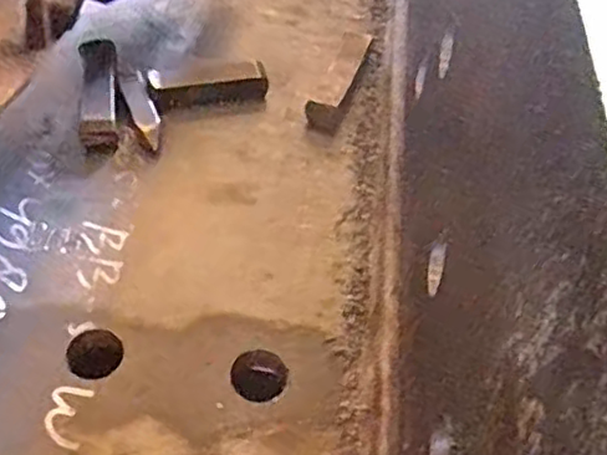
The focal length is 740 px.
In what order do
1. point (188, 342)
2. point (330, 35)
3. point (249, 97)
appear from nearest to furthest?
point (188, 342) → point (249, 97) → point (330, 35)

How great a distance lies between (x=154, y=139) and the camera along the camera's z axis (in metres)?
0.413

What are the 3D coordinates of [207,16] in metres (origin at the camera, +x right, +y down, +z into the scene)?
(-0.066, -0.143, 0.504)

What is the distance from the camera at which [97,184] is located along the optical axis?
0.400 m

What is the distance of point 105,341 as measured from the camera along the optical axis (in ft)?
1.116

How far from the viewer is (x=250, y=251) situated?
38.0 cm

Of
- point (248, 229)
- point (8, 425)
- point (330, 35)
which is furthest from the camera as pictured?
point (330, 35)

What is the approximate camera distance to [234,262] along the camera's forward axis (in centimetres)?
37.4

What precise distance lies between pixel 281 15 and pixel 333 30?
0.124 ft

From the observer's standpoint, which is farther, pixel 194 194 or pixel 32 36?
pixel 194 194

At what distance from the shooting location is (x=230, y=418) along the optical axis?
0.321m

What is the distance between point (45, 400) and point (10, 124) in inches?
6.89

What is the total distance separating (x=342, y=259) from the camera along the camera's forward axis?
15.10 inches

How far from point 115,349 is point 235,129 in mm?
155

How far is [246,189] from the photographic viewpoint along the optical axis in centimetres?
40.5

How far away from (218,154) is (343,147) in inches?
2.91

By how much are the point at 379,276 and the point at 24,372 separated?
6.91 inches

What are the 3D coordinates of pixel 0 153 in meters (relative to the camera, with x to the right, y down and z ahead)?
(-0.167, -0.041, 0.403)

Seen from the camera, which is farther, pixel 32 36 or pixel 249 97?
pixel 249 97

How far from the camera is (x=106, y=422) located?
316 mm

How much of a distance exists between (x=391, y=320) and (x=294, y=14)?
0.823 feet

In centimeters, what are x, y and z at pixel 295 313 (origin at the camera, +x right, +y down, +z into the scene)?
(-0.4, 4.2, 36.0)

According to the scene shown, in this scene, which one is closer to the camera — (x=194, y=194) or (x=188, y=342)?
(x=188, y=342)
